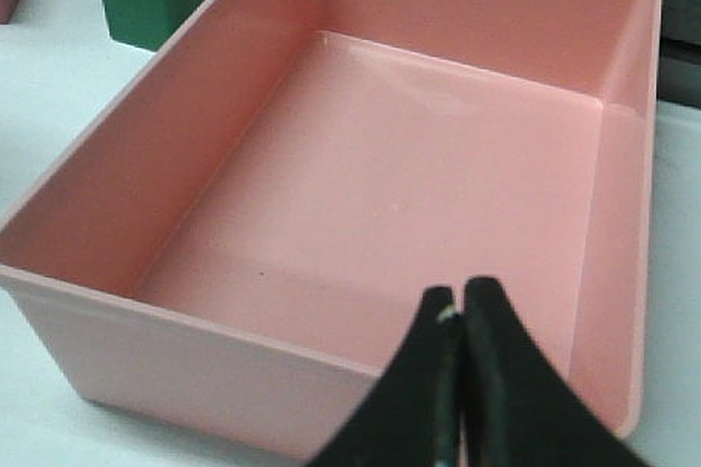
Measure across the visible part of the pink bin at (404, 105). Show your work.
Physical size ≈ 25.0 cm
Edges: (54, 164), (650, 195)
Size in the image = √((650 − 54)² + (195 − 164)²) = 597 px
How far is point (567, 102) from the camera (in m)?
0.54
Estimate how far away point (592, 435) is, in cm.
7.3
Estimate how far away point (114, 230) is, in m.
0.35
